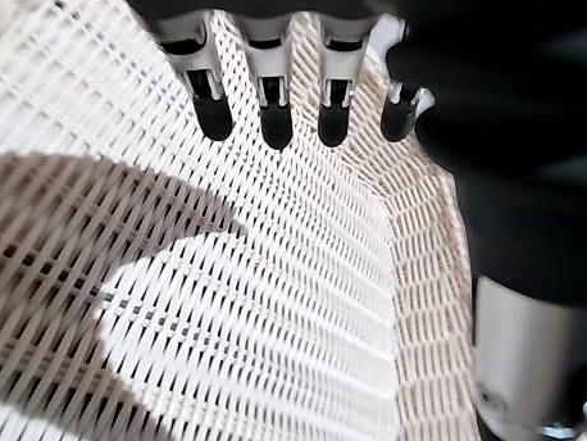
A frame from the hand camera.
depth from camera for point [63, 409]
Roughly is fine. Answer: 12 cm from the camera.
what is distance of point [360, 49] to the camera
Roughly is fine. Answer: Close to 12 cm.
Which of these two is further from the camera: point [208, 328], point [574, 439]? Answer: Point [208, 328] is further.
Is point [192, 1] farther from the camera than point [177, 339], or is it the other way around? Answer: I think point [177, 339].
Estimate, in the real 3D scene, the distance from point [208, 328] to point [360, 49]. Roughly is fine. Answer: About 12 cm, straight-line.
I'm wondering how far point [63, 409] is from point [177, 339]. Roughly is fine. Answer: Best guess: 5 cm.
